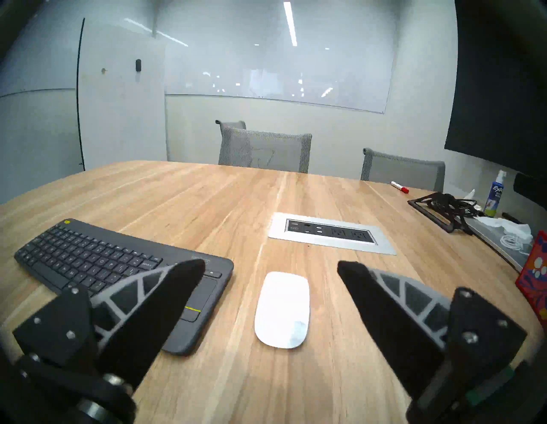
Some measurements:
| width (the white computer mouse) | 2.4 in. |
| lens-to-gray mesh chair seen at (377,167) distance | 38.6 in. |
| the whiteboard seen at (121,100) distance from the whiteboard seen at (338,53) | 93.7 in. |
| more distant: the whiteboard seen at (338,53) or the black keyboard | The whiteboard. |
